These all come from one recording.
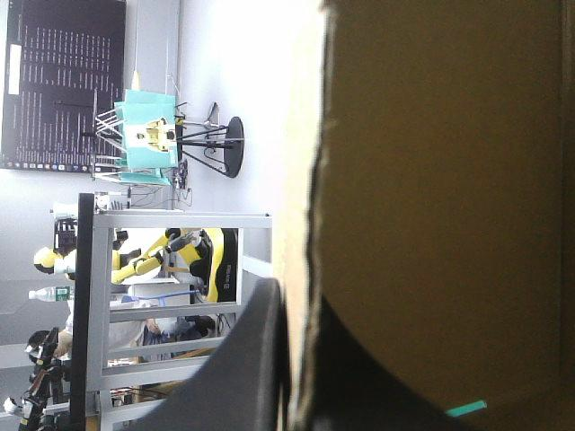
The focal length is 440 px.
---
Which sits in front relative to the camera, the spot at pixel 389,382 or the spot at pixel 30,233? the spot at pixel 389,382
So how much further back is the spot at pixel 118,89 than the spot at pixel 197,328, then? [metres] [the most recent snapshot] roughly 1.3m
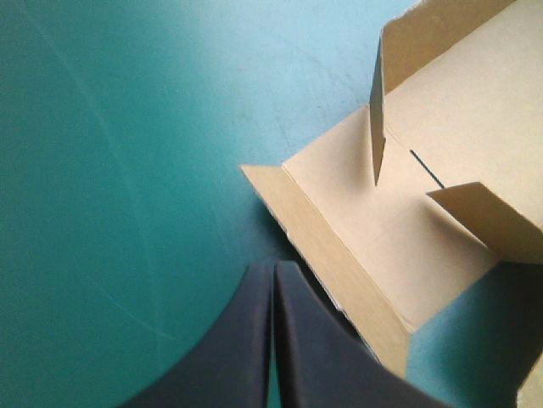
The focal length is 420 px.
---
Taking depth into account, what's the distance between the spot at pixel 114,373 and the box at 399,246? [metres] roughly 0.2m
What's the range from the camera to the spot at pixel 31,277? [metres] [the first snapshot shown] roughly 4.3m
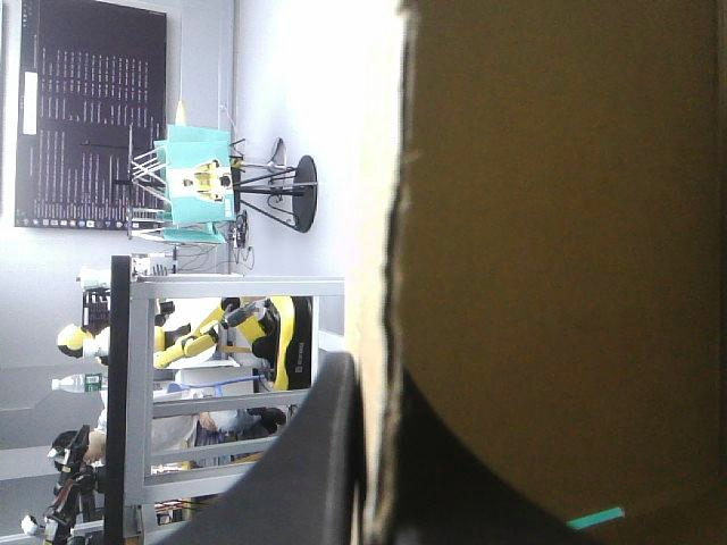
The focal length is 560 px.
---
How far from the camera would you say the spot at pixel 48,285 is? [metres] roughly 4.4m
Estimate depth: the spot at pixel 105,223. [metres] roughly 4.5m
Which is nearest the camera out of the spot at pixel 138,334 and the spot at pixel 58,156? the spot at pixel 138,334
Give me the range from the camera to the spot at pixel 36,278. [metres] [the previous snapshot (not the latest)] roughly 0.3m
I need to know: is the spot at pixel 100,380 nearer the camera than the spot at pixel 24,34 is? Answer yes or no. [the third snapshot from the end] yes
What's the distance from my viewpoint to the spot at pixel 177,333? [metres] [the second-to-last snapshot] roughly 0.3m
